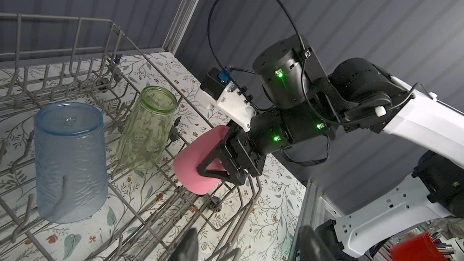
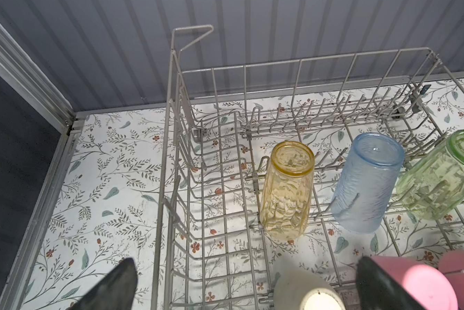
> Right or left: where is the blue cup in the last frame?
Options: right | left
right
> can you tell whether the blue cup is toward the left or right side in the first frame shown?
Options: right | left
left
